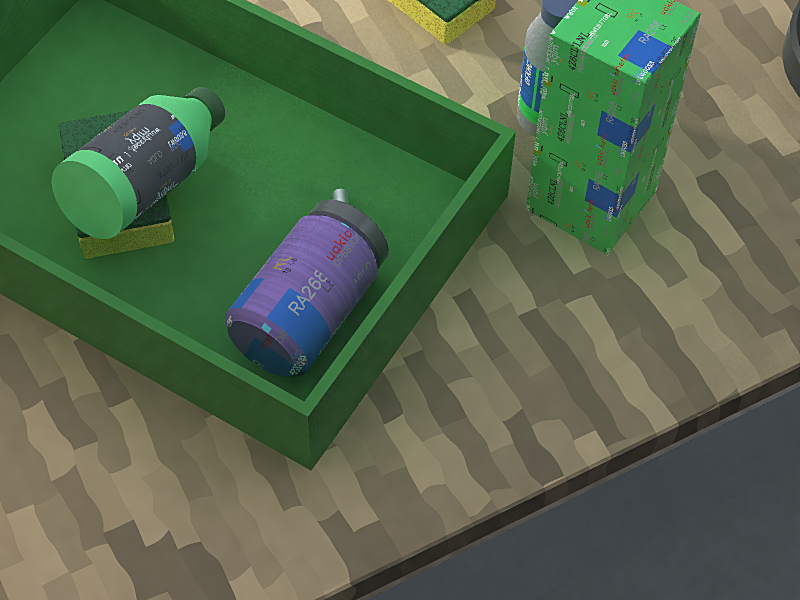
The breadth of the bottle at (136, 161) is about 2 in.
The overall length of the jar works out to 5 in.
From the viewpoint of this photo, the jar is 43 in away.
